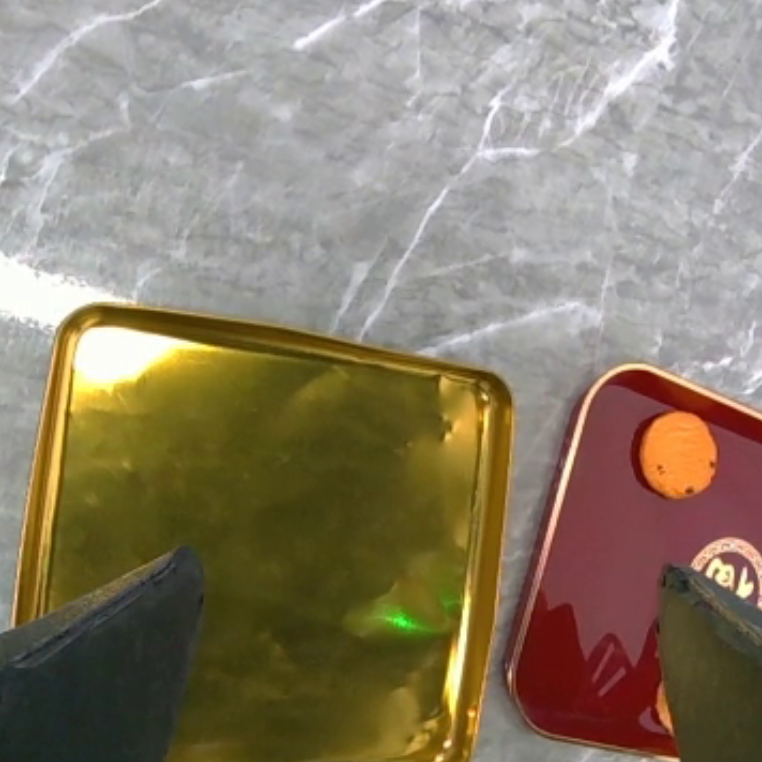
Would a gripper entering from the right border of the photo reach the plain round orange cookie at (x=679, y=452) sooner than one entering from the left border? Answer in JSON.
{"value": "yes"}
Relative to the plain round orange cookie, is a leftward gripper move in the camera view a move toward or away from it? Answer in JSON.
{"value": "away from"}
